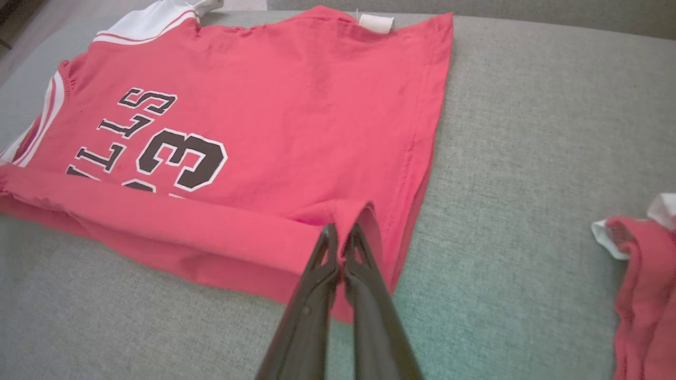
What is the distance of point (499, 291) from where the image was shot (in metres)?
0.132

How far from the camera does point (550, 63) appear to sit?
18.1 cm

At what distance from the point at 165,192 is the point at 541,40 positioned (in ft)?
1.011

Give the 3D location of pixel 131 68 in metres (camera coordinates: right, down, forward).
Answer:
(-0.212, -0.145, 0.258)

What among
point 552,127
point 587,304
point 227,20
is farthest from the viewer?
point 227,20

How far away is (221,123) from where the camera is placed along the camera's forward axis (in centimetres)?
20.2

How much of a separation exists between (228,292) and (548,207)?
191 mm

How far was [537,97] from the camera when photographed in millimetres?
169

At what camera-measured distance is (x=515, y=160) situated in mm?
154

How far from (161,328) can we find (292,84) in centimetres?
19.4

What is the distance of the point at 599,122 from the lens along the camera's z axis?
155 mm

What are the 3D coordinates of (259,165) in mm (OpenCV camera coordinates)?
(-55, -31, 181)

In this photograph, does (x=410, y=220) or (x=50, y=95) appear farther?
(x=50, y=95)

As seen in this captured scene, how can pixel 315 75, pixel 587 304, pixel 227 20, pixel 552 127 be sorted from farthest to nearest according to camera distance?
1. pixel 227 20
2. pixel 315 75
3. pixel 552 127
4. pixel 587 304

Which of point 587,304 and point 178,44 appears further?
point 178,44

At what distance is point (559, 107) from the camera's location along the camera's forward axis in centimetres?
16.4

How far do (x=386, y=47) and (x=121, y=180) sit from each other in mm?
235

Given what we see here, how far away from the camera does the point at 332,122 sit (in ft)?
0.609

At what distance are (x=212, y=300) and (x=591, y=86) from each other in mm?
285

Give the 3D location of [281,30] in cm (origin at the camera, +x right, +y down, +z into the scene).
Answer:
(-5.0, -15.7, 22.3)

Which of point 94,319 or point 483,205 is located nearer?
point 483,205

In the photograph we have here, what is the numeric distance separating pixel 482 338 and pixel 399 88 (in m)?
0.165

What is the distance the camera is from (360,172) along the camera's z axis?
167mm
